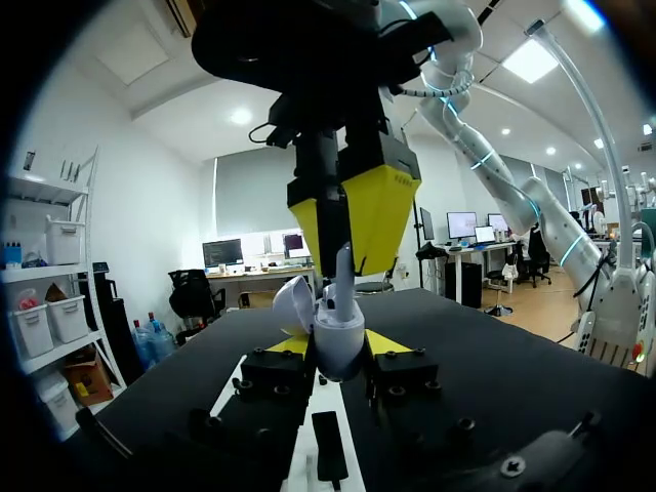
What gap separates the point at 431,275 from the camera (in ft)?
9.20

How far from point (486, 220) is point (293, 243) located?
10.193 feet

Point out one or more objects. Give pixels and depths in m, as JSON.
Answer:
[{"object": "earbud", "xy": [345, 275], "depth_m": 0.086}]

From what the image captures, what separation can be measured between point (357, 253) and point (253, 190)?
9.976 ft

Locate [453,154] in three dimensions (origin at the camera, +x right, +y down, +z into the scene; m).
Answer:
(1.859, -1.545, 2.877)

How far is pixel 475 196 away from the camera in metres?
2.98

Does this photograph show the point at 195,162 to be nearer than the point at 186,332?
No

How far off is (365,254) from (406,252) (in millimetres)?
3009

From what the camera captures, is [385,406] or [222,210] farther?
[222,210]

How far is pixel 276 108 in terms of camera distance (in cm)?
11.0

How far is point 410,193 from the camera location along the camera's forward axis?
7.4cm

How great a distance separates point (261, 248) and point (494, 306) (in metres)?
2.94

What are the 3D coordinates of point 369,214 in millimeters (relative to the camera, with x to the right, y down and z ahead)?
(10, -12, 70)

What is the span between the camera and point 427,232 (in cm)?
226.1

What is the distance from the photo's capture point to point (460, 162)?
2965 millimetres

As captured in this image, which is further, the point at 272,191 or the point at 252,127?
the point at 272,191

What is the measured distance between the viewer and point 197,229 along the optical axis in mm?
2630

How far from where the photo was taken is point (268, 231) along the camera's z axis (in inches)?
108.75
